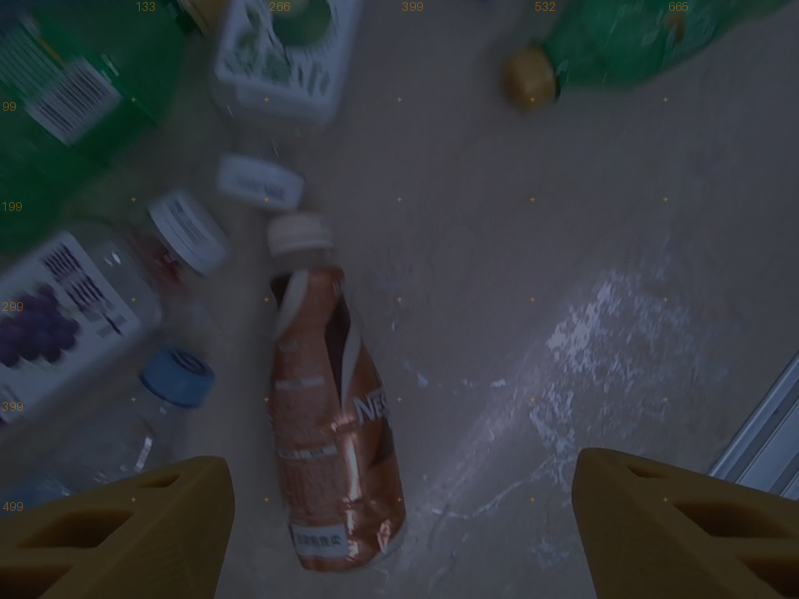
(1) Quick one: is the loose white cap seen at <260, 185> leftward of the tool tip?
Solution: yes
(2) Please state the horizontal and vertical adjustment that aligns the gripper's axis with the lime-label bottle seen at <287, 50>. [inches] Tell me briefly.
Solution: Shift it 2.0 inches to the left and 3.0 inches up.
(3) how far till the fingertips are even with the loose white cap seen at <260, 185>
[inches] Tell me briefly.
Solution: 5.8 inches in the pointing direction.
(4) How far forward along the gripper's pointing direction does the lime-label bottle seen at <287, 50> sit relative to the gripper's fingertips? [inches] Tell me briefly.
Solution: 6.8 inches ahead.
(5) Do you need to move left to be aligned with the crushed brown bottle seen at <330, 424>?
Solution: yes
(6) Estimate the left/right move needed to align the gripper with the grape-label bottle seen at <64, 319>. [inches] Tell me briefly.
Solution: Should be 5.8 inches to the left.
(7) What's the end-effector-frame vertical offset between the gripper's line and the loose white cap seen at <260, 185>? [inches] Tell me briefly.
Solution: Just 0.8 inches up.
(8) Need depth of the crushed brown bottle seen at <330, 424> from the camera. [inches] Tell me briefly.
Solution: Around 8.4 inches.
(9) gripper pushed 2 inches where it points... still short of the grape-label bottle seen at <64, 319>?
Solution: yes
